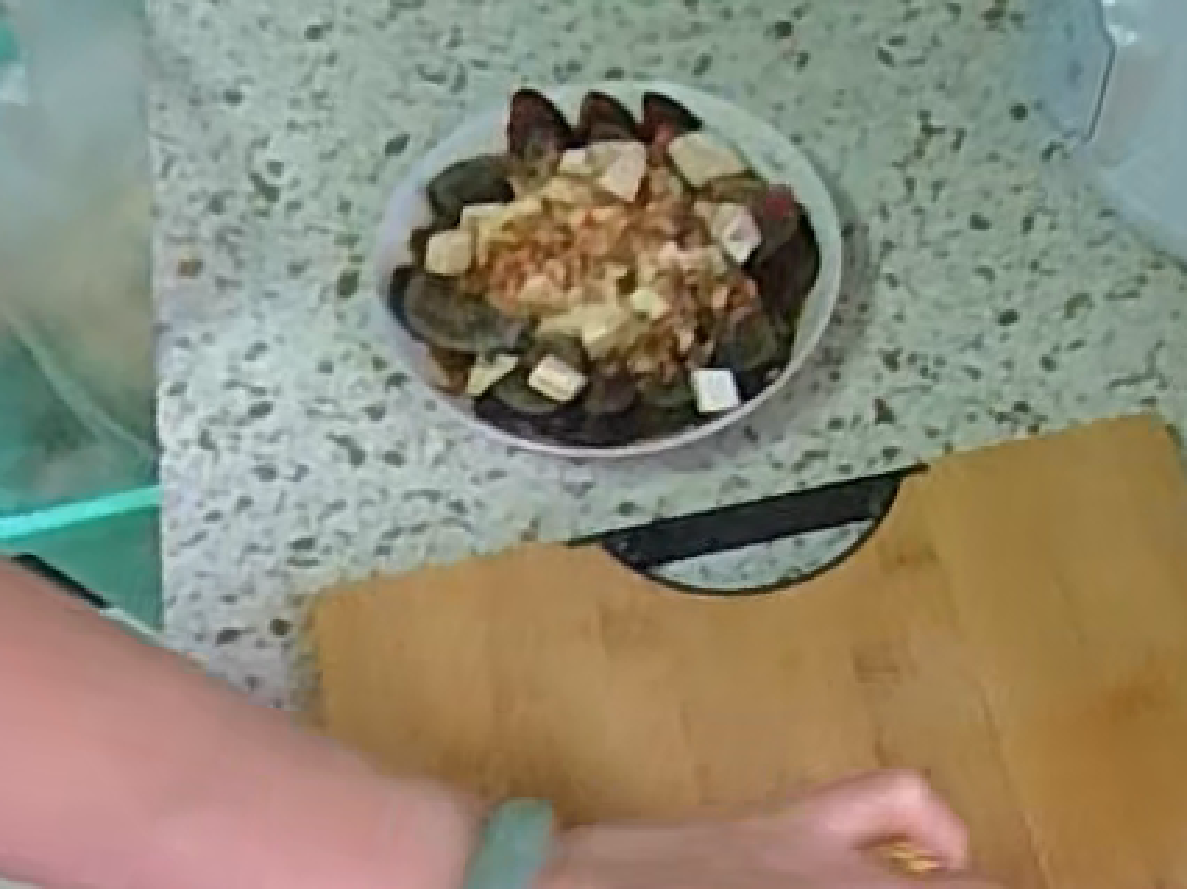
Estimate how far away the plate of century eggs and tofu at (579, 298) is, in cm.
58.7
